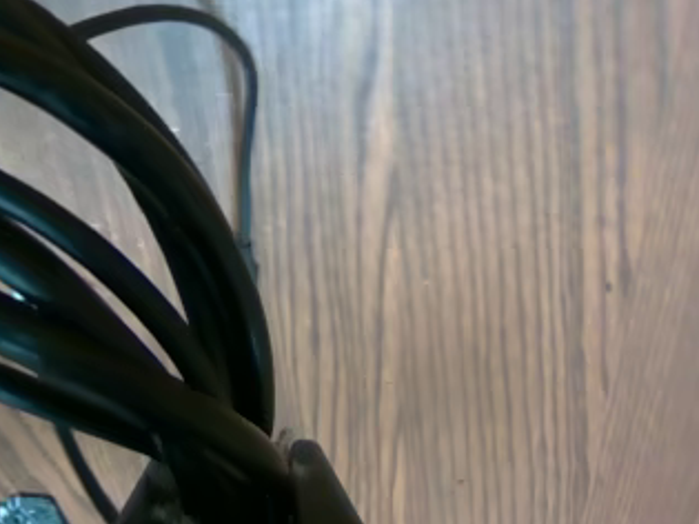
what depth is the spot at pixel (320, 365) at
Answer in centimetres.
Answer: 34.1 centimetres or so.
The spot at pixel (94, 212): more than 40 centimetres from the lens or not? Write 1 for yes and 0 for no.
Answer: 0
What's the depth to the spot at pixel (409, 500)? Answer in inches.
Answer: Its depth is about 16.7 inches.
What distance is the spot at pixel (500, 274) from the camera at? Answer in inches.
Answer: Estimated at 13.5 inches.
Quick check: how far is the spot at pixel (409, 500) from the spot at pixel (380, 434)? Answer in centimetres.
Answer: Roughly 6.4 centimetres in a straight line.
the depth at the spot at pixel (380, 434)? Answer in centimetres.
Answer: The depth is 38.3 centimetres.
